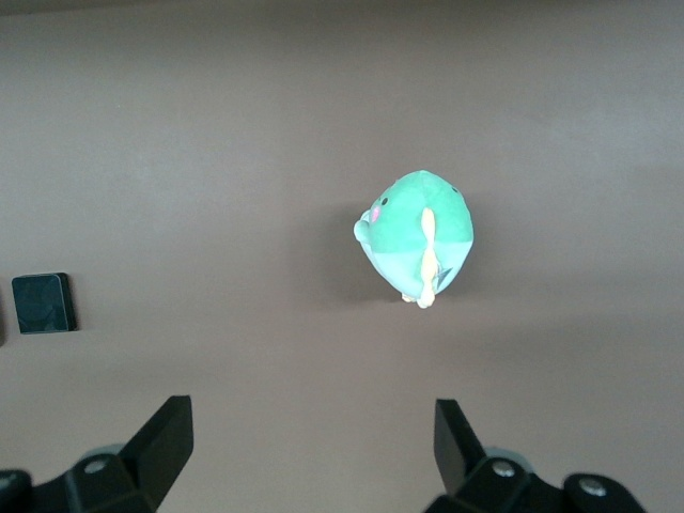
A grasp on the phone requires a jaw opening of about 7.7 cm.
